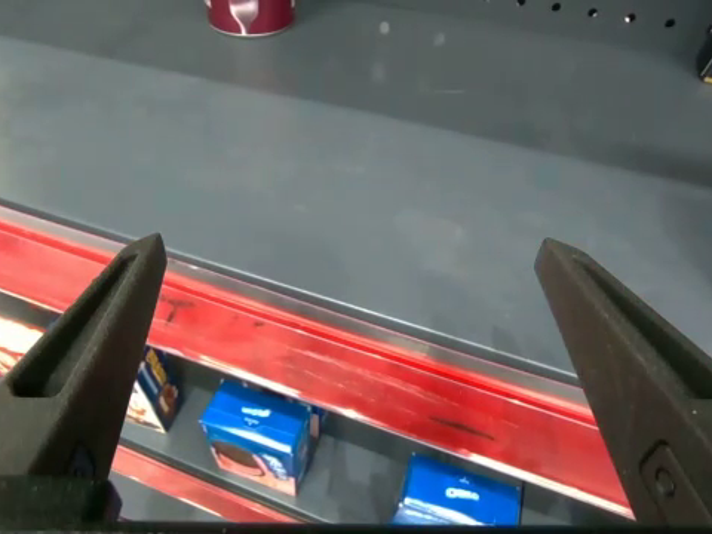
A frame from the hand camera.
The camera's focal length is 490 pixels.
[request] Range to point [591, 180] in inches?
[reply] about 10.1 inches
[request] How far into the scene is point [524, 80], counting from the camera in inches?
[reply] about 12.1 inches
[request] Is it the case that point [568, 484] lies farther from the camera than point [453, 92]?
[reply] nope
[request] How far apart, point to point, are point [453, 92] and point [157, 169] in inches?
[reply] about 6.9 inches
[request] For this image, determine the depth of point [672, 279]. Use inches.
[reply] about 8.8 inches
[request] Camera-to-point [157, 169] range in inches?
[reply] about 9.3 inches
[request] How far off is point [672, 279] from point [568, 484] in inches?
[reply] about 3.9 inches
